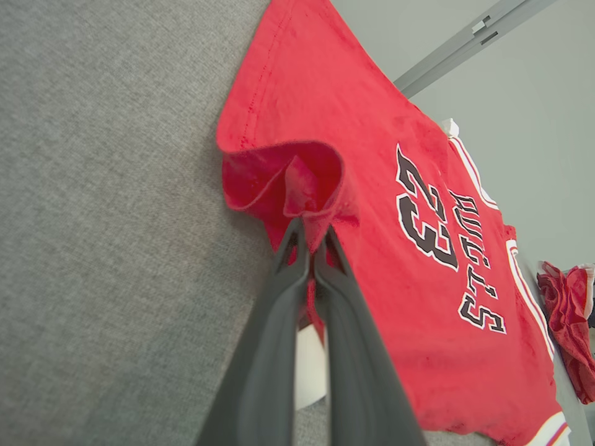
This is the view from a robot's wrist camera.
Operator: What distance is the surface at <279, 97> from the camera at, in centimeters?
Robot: I'd say 16.1 cm.
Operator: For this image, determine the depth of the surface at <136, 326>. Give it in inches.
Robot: I'd say 3.7 in.
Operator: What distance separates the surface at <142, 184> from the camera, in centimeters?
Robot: About 10.5 cm.
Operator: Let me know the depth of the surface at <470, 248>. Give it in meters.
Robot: The camera is 0.271 m from the surface at <470, 248>.
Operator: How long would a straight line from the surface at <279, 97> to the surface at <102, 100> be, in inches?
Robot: Estimated: 3.4 in.
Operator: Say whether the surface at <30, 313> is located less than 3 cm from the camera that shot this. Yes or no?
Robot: no
